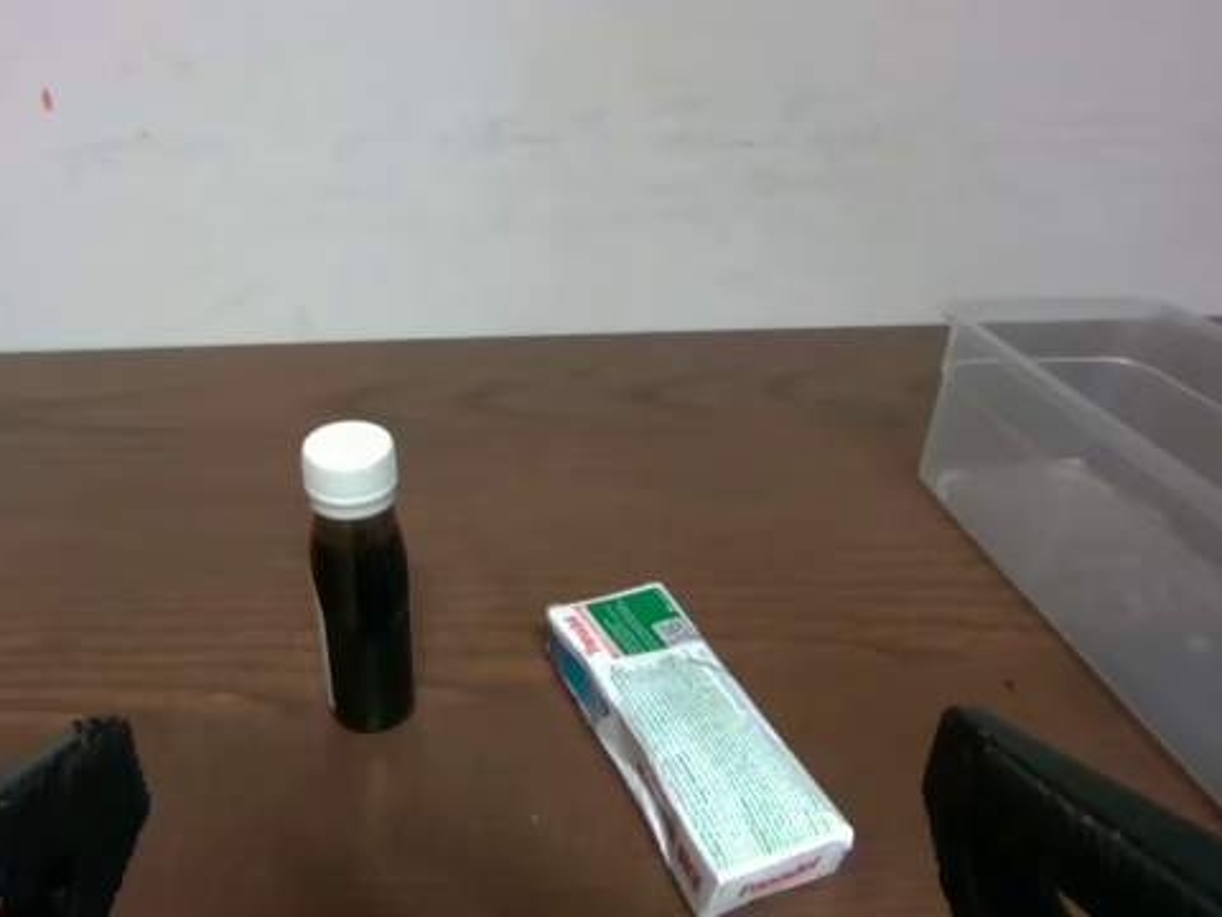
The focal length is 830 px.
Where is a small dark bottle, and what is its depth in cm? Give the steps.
Location: (347, 454)
Opposite edges: (315, 580), (406, 571)
Size in the image = sqrt((406 - 315)^2 + (580 - 571)^2) = 91 px
Real size: about 3.0 cm
Distance = focal length * real size / size in the image = 830 * 3.0 / 91 = 27.4 cm
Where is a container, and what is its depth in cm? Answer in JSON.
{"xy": [1116, 472], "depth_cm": 31.4}
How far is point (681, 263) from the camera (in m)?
0.60
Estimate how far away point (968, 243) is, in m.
0.62
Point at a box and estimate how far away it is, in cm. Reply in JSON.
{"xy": [754, 836], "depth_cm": 24.0}
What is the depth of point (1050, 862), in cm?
7.3
